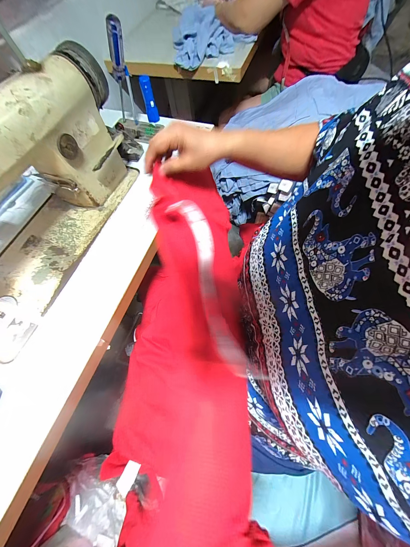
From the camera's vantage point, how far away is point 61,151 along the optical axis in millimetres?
344

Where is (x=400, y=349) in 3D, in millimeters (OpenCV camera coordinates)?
(140, 55, 145)

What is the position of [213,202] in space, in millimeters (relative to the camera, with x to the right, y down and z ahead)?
(19, -148, 421)

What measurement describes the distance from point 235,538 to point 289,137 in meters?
0.491

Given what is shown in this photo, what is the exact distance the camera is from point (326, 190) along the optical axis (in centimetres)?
21.4

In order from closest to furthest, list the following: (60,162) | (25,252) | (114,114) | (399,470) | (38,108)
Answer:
(399,470) → (38,108) → (60,162) → (25,252) → (114,114)

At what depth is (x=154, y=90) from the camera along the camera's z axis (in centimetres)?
83.6

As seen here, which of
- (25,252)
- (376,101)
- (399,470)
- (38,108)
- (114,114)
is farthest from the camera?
(114,114)

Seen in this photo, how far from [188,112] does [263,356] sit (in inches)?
44.87

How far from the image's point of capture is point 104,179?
0.447 metres

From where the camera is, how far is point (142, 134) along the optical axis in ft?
1.836

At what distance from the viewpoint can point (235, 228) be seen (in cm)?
111.0

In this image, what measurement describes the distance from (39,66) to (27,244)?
0.308 metres

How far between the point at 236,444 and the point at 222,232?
352mm

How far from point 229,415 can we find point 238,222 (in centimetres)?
90.2

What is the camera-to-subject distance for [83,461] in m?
0.541

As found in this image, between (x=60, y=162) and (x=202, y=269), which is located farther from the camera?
(x=60, y=162)

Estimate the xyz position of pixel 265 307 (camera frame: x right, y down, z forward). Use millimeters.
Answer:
(73, 41, 243)

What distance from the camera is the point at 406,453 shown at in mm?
127

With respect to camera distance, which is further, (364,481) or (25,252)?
(25,252)

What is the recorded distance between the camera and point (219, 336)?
20.0cm

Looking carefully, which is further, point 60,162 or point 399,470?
point 60,162

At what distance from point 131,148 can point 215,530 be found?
68.9cm
